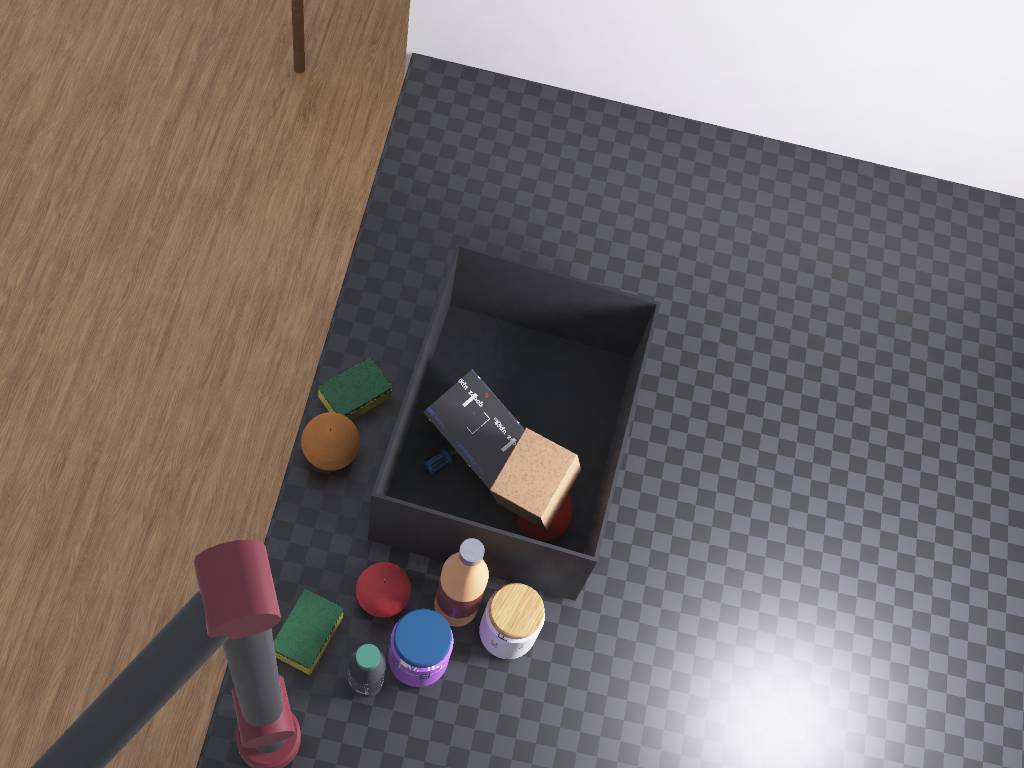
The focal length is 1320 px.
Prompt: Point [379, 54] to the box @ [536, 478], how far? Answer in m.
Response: 1.95 m

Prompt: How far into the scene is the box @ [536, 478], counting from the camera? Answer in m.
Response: 1.71 m

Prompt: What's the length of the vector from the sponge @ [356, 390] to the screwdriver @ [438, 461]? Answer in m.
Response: 0.16 m

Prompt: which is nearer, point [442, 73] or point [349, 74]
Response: Point [442, 73]

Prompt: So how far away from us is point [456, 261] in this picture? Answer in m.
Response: 1.88 m

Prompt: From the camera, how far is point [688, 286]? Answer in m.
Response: 2.08 m

